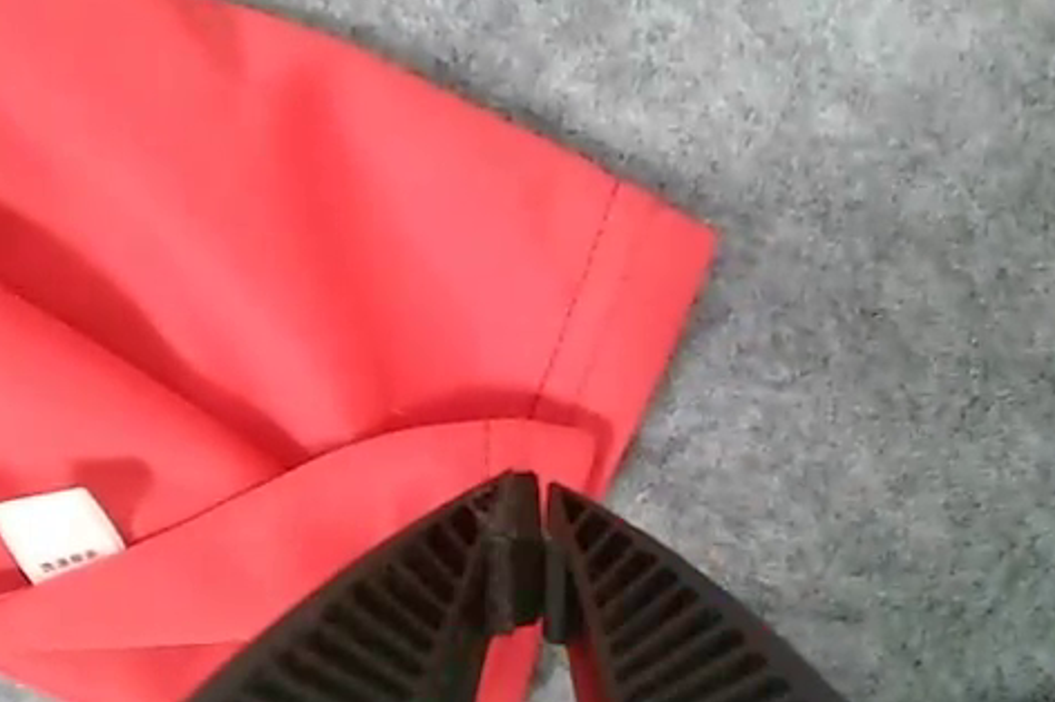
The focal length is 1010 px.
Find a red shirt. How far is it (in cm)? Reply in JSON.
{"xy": [208, 298], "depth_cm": 15.5}
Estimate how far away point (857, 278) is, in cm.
18.0
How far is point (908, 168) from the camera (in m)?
0.176
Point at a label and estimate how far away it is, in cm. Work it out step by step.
Pixel: (56, 530)
Endpoints: (7, 547), (103, 509)
Size in the image = √((103 − 7)² + (547 − 509)²) = 103 px
Real size ≈ 1.6 cm
Distance = focal length × real size ÷ size in the image = 1010 × 1.6 ÷ 103 = 15.7 cm
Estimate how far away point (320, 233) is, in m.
0.156
